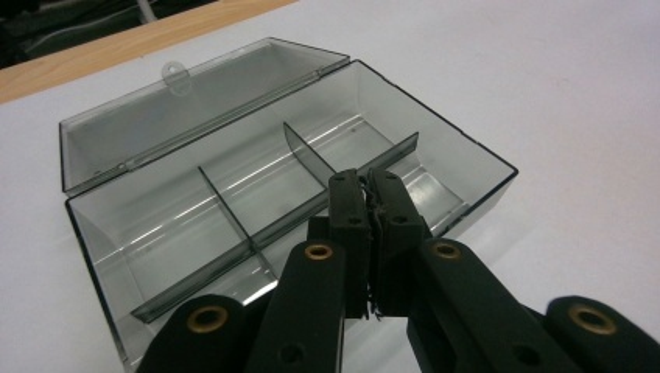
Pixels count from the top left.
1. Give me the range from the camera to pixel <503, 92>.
Around 26.8 centimeters
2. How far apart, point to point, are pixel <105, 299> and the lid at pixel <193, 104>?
Around 17.0 centimeters
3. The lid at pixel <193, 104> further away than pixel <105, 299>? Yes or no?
Yes
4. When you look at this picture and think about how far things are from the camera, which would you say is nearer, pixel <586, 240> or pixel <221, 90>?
Pixel <586, 240>
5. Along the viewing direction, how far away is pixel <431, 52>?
Around 30.1 centimeters
